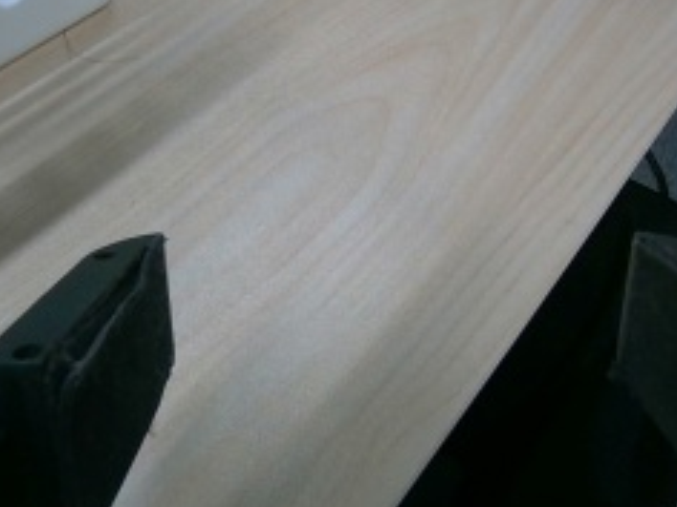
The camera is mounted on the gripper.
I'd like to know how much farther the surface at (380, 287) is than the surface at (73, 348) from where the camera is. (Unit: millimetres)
Roughly 70 mm
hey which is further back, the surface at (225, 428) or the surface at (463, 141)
The surface at (463, 141)
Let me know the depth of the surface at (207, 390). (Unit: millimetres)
Roughly 123 mm
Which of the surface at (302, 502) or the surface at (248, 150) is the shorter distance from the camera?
The surface at (302, 502)
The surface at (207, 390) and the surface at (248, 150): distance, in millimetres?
Roughly 59 mm
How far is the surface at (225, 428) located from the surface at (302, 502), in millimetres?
Roughly 20 mm
